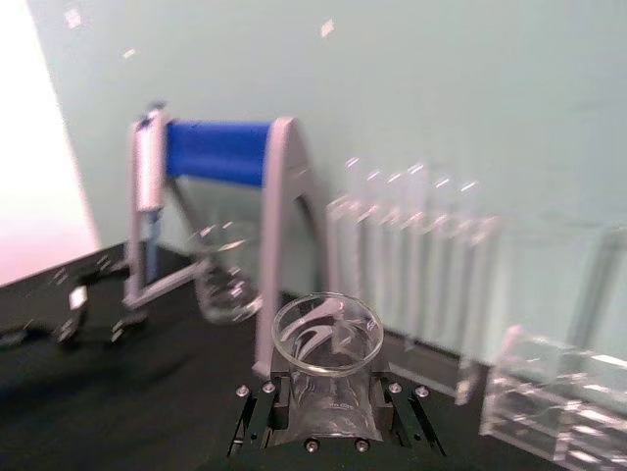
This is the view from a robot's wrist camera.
Would you say the spot at (x=266, y=140) or the spot at (x=207, y=193) is farther from the camera?
spot at (x=207, y=193)
Give the depth of the spot at (x=48, y=27) relative to the camera. (in centimetres) Digits only.
81.2
68 cm — is the spot at (x=309, y=141) closer than that to the camera? Return a boolean.
True
Could you estimate how far the spot at (x=58, y=220) is from the camera, in centimetres? Digits only.
97.6
What's the distance from my viewpoint to the spot at (x=366, y=171), in centimetres? Digits only.
38.4
The spot at (x=114, y=447) — depth, in centimetres? Digits only.
35.8
How far is the spot at (x=114, y=447) located from the spot at (x=48, y=27), in centimetres? Digits only.
86.8
